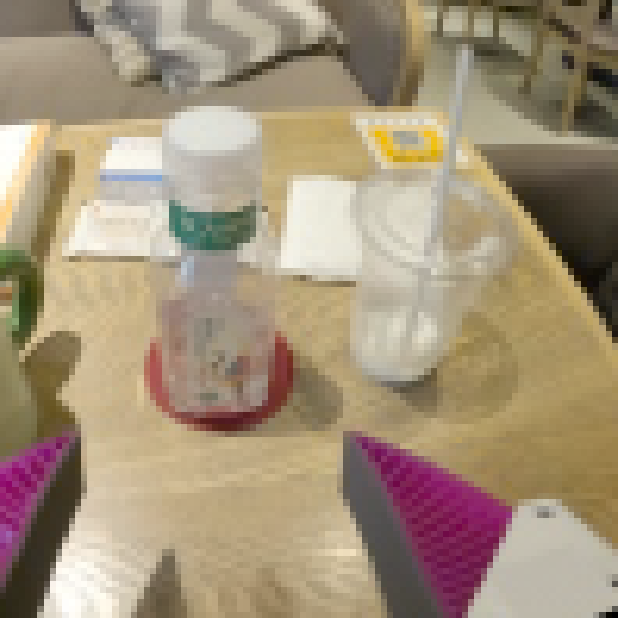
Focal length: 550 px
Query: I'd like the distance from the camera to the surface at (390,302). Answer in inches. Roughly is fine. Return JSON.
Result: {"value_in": 11}
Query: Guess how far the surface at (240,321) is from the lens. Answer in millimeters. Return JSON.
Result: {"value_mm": 243}
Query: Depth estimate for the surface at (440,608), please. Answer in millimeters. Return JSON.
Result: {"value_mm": 84}
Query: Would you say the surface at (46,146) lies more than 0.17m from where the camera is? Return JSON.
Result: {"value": true}
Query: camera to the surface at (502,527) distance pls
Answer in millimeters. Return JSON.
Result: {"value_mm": 107}
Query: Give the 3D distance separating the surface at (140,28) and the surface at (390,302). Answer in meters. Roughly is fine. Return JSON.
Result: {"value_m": 0.98}
